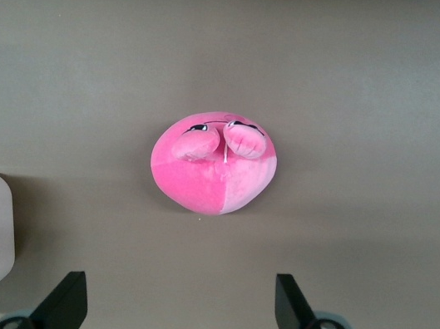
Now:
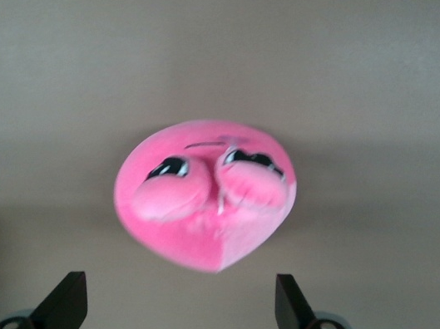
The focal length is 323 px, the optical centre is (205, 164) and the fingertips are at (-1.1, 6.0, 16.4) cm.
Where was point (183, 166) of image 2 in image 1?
[204, 126]
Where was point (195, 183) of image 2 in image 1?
[212, 134]
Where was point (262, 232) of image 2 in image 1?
[251, 183]
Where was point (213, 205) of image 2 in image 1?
[221, 156]
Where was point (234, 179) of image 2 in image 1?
[234, 133]
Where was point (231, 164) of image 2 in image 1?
[232, 126]
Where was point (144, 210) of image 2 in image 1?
[180, 150]
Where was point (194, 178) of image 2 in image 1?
[211, 131]
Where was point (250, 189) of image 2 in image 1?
[243, 138]
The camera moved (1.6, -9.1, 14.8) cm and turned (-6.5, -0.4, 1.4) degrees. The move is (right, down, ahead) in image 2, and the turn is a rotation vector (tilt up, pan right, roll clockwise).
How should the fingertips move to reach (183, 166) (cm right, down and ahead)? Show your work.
Same point in image 1: (204, 126)
Lens distortion: small
With the camera's turn undone = (204, 126) rotated by (6.5, 0.4, -1.4) degrees = (205, 88)
Parallax in y = 88 - 166 = -78 px
Pixels from centre = 88 - 164 = -76 px
Depth = (focal length * move down - pixels from centre * move ahead) / parallax = (323 * (-9.1) - (-76) * 14.8) / (-78) = (-2939.3 - (-1124.8)) / (-78) = -1814.5 / (-78) = 23.3 cm
Right of the camera = (x - centre x) * depth / focal length = (183 - 205) * 23.3 / 323 = -1.6 cm
Down from the camera = (y - centre y) * depth / focal length = (166 - 164) * 23.3 / 323 = 0.1 cm
Offset = (right, down, depth) - fingertips = (-1.6, 0.1, 23.3) - (-1.1, 6.0, 16.4) = (-0.5, -5.9, 6.9) cm
Between the fingers? no
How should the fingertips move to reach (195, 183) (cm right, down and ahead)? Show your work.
Same point in image 1: (212, 134)
Lens distortion: small
With the camera's turn undone = (212, 134) rotated by (6.5, 0.4, -1.4) degrees = (213, 96)
Parallax in y = 96 - 183 = -87 px
Pixels from centre = 96 - 164 = -68 px
Depth = (focal length * move down - pixels from centre * move ahead) / parallax = (323 * (-9.1) - (-68) * 14.8) / (-87) = (-2939.3 - (-1006.4)) / (-87) = -1932.9 / (-87) = 22.2 cm
Right of the camera = (x - centre x) * depth / focal length = (195 - 205) * 22.2 / 323 = -0.7 cm
Down from the camera = (y - centre y) * depth / focal length = (183 - 164) * 22.2 / 323 = 1.3 cm
Offset = (right, down, depth) - fingertips = (-0.7, 1.3, 22.2) - (-1.1, 6.0, 16.4) = (0.4, -4.7, 5.8) cm
Between the fingers? no
